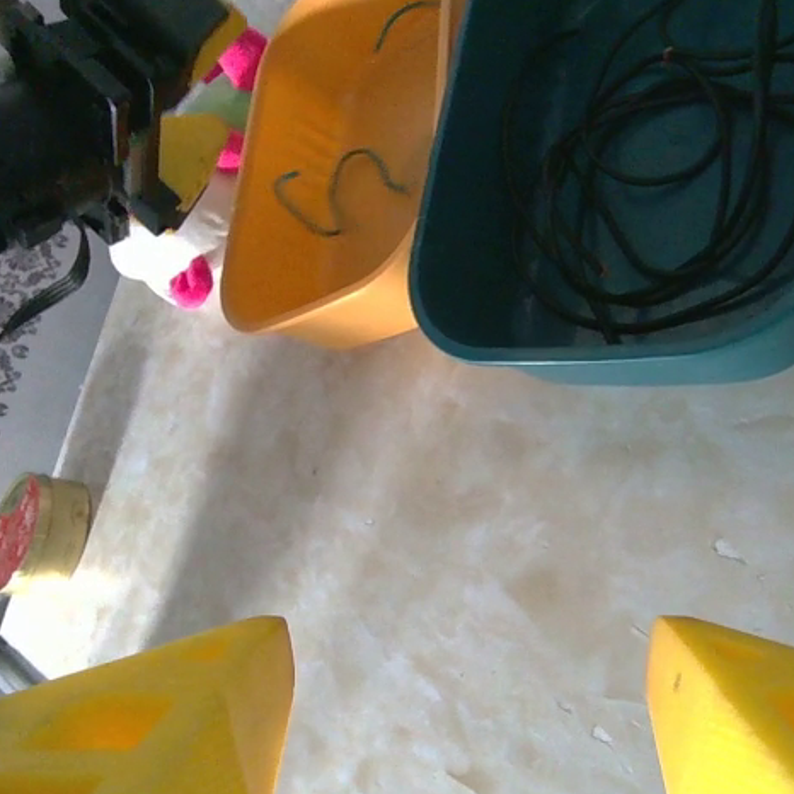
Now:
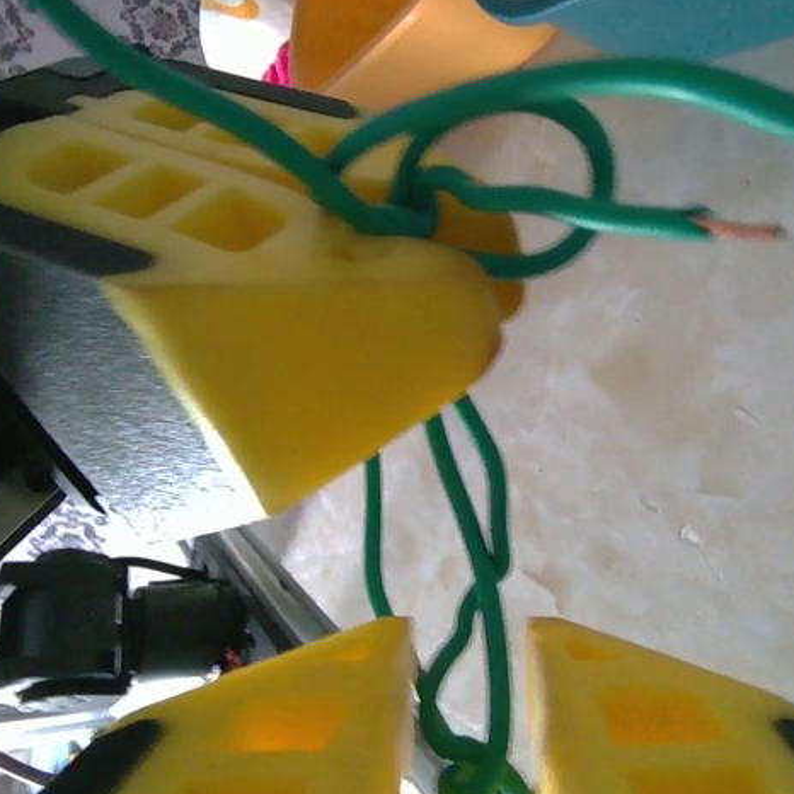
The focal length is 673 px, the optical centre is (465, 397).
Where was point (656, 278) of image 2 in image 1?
[560, 514]
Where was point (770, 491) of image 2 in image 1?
hidden
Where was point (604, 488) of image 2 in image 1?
[522, 692]
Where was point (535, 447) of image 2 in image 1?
[456, 653]
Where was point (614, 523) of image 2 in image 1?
[533, 725]
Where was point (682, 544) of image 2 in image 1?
[595, 742]
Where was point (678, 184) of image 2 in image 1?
[574, 442]
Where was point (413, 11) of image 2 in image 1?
[362, 288]
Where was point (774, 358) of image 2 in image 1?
[657, 588]
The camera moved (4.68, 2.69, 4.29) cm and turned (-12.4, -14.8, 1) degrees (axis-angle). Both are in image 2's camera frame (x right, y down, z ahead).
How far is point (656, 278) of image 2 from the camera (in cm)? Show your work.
Same point in image 1: (560, 514)
Lens distortion: small
With the camera's turn undone = (560, 514) rotated by (12.4, 14.8, -1) degrees = (747, 366)
Disparity in x = 747 - 656 = 91 px
Pixels from centre = 747 - 465 = 282 px
Depth = (focal length * move right - pixels from centre * move ahead) / disparity = (673 * 4.68 - 282 * 4.29) / 91 = (3149.64 - 1209.78) / 91 = 1939.86 / 91 = 21.3 cm
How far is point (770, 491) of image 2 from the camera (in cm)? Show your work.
Same point in image 1: hidden, so can't triangulate
Estimated depth ≈ 17.9 cm
